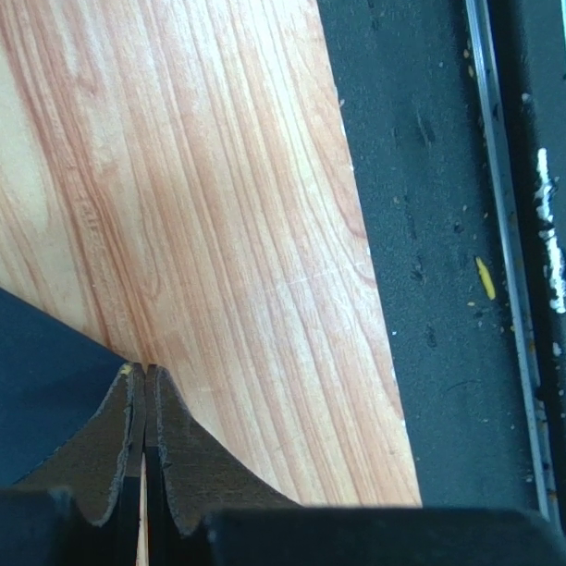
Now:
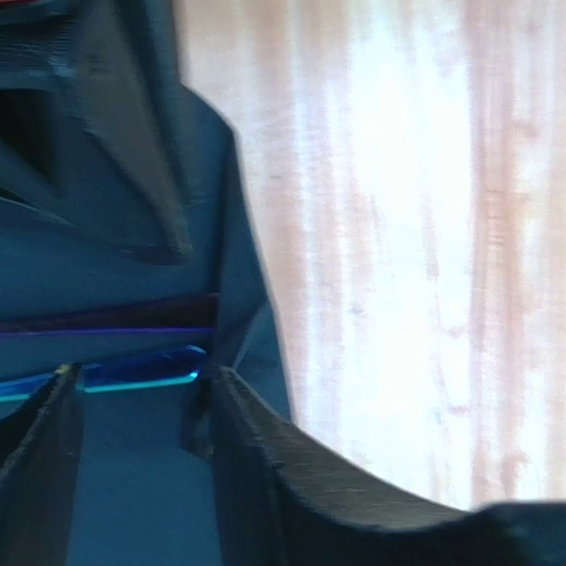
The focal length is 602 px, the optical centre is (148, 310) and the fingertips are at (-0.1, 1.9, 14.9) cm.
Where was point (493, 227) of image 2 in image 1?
[83, 210]
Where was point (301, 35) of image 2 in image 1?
out of view
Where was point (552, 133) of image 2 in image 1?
[114, 84]
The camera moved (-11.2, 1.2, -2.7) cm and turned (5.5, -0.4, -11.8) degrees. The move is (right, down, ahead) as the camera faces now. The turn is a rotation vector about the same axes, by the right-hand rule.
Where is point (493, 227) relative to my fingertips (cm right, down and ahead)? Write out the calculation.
In image 1: (83, 210)
Lens distortion: small
Without the rotation = (83, 210) rotated by (-5.5, 0.4, 11.8) degrees = (104, 258)
Parallax in x = 104 − 493 = -389 px
Pixels from centre = 104 − 148 = -44 px
Depth = (focal length × move right − pixels from centre × move ahead) ÷ parallax = (602 × (-11.2) − (-44) × (-2.7)) ÷ (-389) = (-6742.4 − 118.8) ÷ (-389) = -6861.2 ÷ (-389) = 17.6 cm
Right of the camera = (x − centre x) × depth ÷ focal length = (493 − 148) × 17.6 ÷ 602 = 10.1 cm
Down from the camera = (y − centre y) × depth ÷ focal length = (227 − 310) × 17.6 ÷ 602 = -2.4 cm
Offset = (right, down, depth) − fingertips = (10.1, -2.4, 17.6) − (-0.1, 1.9, 14.9) = (10.2, -4.3, 2.7) cm
Would the fingertips close on that exact spot? no
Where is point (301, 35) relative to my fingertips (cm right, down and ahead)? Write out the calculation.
In image 1: out of view, so can't triangulate
Depth ≈ 17.0 cm
Right of the camera = (x − centre x) × depth ÷ focal length = (301 − 148) × 17.0 ÷ 602 = 4.3 cm
Down from the camera = (y − centre y) × depth ÷ focal length = (35 − 310) × 17.0 ÷ 602 = -7.8 cm
Offset = (right, down, depth) − fingertips = (4.3, -7.8, 17.0) − (-0.1, 1.9, 14.9) = (4.4, -9.7, 2.1) cm
Would the fingertips close on that exact spot? no
